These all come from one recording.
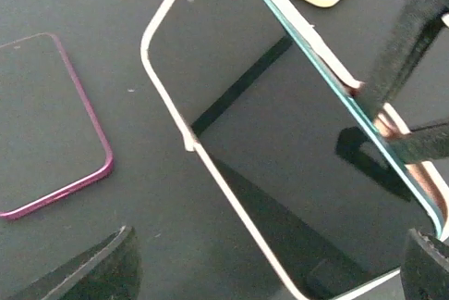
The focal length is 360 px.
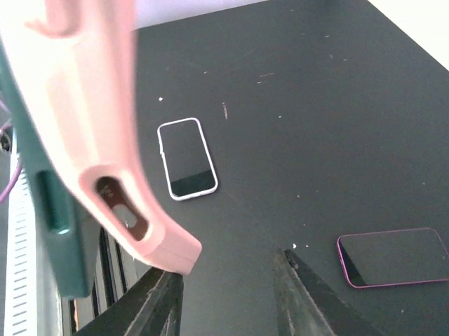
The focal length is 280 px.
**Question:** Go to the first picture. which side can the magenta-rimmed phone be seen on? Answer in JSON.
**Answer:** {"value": "left"}

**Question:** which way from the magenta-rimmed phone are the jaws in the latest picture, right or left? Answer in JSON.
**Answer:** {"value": "left"}

